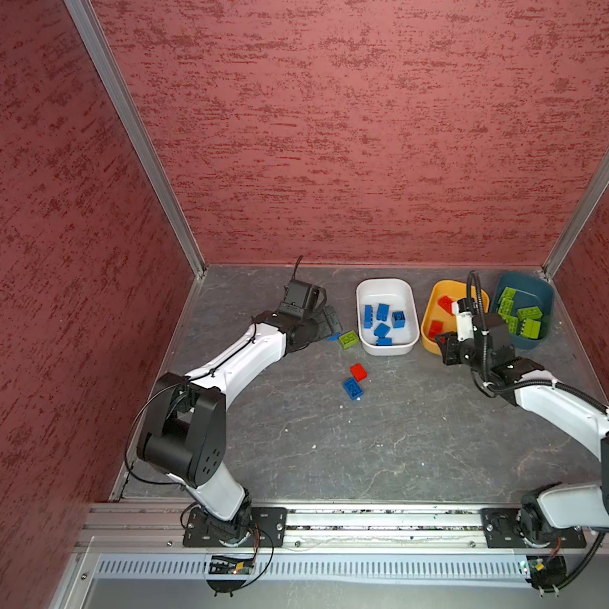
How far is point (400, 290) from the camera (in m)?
1.123
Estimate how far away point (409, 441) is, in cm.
87.6
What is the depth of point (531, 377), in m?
0.613
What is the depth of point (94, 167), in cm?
78.0
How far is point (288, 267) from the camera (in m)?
1.247
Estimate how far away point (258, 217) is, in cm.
111.7
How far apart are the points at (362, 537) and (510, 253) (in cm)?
94.6
